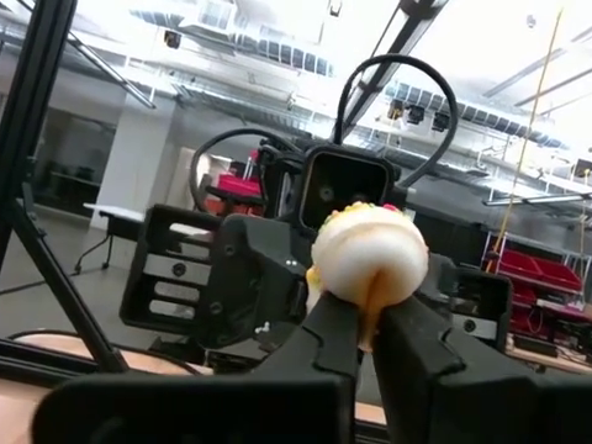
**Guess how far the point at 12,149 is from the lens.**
0.56 metres

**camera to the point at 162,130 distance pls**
5.28 metres

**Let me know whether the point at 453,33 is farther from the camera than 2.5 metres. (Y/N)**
Y

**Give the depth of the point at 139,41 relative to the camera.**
4.78 metres

